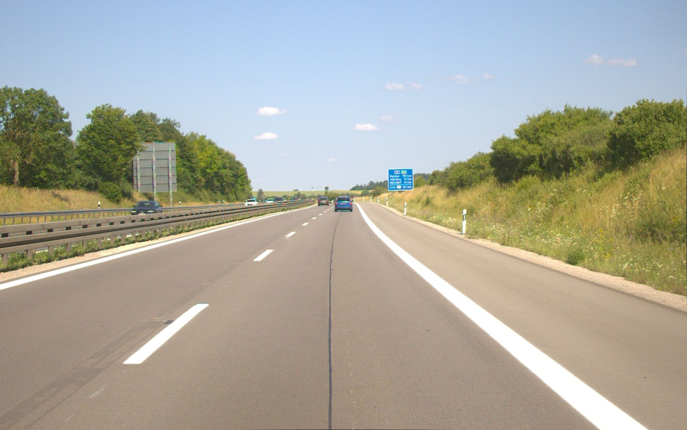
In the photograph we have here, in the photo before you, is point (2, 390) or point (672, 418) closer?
point (672, 418)

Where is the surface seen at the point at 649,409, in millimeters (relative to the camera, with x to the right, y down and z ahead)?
(2259, 1442, 8975)

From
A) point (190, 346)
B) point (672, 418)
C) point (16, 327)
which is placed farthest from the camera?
point (16, 327)

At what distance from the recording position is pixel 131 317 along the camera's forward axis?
1529cm

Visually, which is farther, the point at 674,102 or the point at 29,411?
the point at 674,102

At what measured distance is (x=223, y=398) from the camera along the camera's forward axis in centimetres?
934

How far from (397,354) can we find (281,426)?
3.83m

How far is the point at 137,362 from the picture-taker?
1114 cm

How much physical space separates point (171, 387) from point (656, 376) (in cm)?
413

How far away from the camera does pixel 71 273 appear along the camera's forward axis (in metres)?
23.9

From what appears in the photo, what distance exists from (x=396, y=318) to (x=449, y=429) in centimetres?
738

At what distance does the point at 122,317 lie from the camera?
1541 centimetres

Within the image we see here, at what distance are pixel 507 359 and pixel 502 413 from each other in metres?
2.94

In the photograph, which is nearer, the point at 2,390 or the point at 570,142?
the point at 2,390

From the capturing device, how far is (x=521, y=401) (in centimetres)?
928

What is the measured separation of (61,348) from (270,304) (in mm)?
5569

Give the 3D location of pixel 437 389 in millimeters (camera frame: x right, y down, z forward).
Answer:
(771, 1419, 9792)

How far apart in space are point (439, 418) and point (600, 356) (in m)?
3.85

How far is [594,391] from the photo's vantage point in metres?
9.84

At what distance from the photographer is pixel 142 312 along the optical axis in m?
15.9

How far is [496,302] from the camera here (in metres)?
18.0

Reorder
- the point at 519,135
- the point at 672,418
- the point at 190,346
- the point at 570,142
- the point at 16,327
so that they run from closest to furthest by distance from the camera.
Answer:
the point at 672,418, the point at 190,346, the point at 16,327, the point at 570,142, the point at 519,135

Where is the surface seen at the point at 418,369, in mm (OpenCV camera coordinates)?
(689, 1406, 10956)
